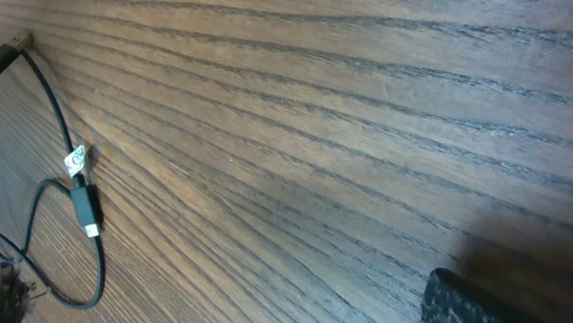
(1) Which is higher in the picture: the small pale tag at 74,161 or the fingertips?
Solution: The small pale tag at 74,161.
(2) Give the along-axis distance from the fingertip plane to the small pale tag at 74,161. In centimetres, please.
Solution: 11.7 cm.
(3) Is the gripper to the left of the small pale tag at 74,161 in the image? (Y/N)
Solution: N.
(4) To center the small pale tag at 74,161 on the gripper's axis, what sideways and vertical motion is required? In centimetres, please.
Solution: Left: 8.3 cm, down: 2.9 cm.
